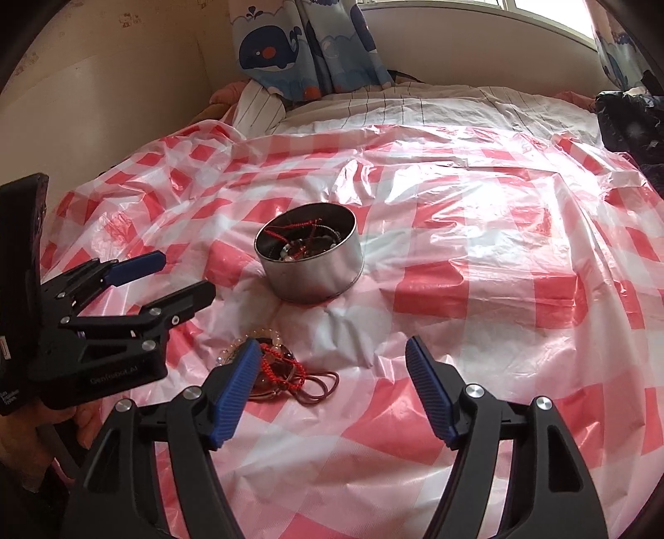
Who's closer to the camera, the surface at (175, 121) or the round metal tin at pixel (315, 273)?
The round metal tin at pixel (315, 273)
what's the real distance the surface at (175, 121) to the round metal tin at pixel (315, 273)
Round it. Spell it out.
One hundred ten centimetres
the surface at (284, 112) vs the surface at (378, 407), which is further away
The surface at (284, 112)
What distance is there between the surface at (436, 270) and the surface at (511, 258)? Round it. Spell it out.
Seven centimetres
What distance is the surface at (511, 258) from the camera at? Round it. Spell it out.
Eighteen centimetres
